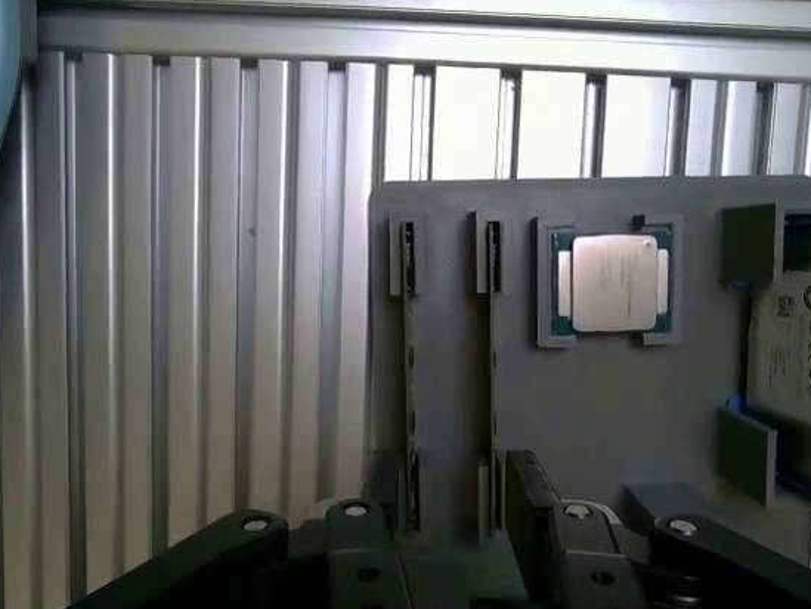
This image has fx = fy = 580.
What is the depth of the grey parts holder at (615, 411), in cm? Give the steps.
Actual span ≈ 17.1 cm
Opposite edges: (372, 358), (741, 366)
Span in the image = sqrt((741 - 372)^2 + (366 - 358)^2) = 369 px
Depth = focal length * actual span / span in the image = 580 * 17.1 / 369 = 26.9 cm
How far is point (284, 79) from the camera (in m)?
0.264
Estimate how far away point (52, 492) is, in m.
0.278
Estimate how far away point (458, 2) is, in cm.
26.2
